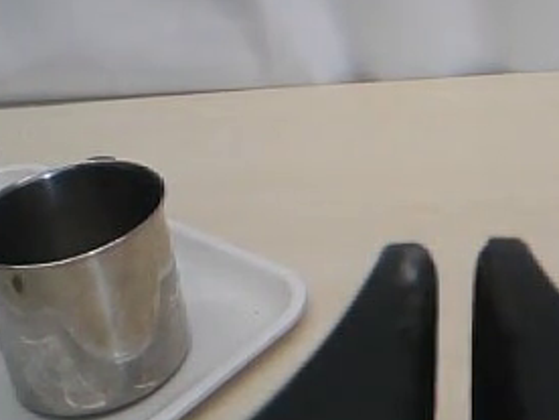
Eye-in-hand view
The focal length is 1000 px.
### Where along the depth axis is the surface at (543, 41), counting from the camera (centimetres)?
The surface at (543, 41) sits about 69.2 centimetres away.

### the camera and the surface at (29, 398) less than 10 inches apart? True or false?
false

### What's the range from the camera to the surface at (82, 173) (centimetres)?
Somewhere near 48.3 centimetres.

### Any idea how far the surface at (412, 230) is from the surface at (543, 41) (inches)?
It's about 8.9 inches.

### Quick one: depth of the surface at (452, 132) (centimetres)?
The surface at (452, 132) sits about 64.1 centimetres away.

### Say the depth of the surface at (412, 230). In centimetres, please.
Somewhere near 54.9 centimetres.

